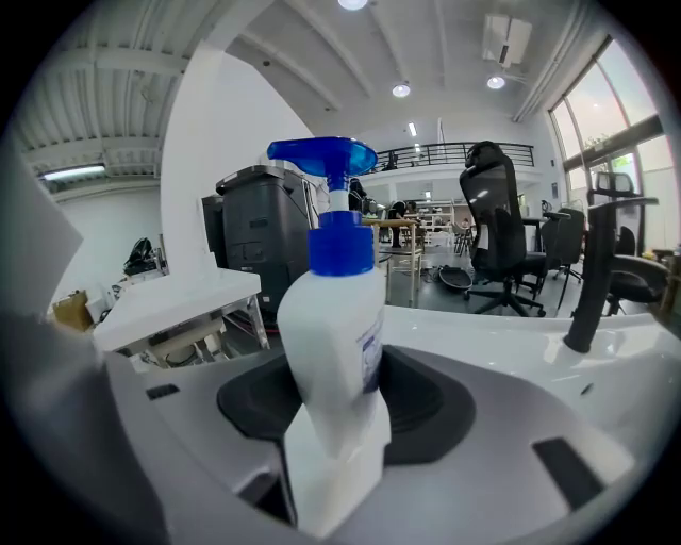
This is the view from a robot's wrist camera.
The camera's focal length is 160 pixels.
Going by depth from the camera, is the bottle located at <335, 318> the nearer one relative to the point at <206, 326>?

yes

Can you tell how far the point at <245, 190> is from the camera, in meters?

Roughly 0.823 meters from the viewpoint.

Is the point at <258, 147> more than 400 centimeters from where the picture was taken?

no

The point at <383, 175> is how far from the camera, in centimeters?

518.1 centimeters, roughly.

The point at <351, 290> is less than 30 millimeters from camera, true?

no

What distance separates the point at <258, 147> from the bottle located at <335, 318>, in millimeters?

2914 millimeters

